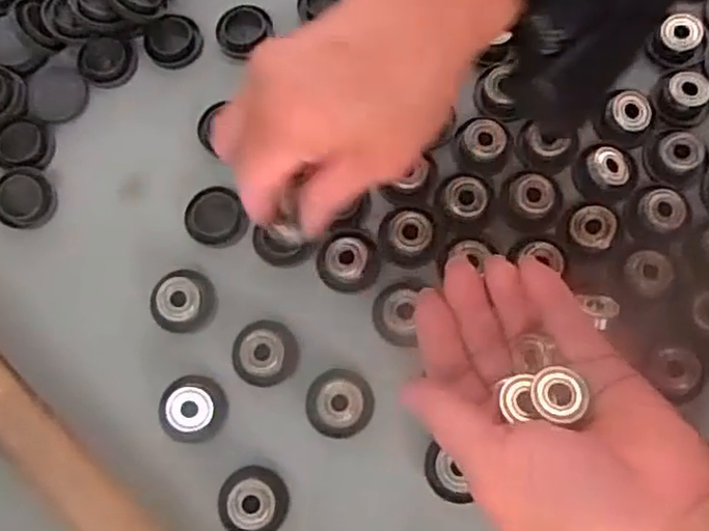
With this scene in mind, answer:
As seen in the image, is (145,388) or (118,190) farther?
(118,190)

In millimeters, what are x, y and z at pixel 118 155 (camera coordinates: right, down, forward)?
(-129, -61, 386)

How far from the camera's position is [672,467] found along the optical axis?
0.23m

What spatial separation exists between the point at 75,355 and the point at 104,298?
3.1 centimetres

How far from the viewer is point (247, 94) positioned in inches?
10.19

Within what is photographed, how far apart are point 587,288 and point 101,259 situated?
0.811 ft

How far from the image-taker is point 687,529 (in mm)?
213

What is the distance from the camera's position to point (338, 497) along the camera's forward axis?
1.079 feet

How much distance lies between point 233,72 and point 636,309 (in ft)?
0.82

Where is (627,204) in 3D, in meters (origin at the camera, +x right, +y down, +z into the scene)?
(0.137, -0.031, 0.349)

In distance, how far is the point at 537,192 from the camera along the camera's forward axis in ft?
1.16

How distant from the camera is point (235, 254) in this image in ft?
1.19

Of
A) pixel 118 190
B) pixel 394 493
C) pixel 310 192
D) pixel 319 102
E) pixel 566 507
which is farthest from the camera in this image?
pixel 118 190

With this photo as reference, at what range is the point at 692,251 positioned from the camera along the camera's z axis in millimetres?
338

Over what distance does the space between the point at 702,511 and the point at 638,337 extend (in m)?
0.13

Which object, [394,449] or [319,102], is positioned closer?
[319,102]

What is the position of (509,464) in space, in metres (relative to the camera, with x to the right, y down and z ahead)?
(0.052, 0.066, 0.235)

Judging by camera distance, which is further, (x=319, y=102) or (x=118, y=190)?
(x=118, y=190)

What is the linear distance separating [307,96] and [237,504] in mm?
185

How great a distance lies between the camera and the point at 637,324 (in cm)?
33.4

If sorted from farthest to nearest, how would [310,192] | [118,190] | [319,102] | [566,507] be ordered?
[118,190] → [310,192] → [319,102] → [566,507]

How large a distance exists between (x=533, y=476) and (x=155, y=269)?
21.9cm

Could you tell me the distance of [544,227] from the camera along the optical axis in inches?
14.25
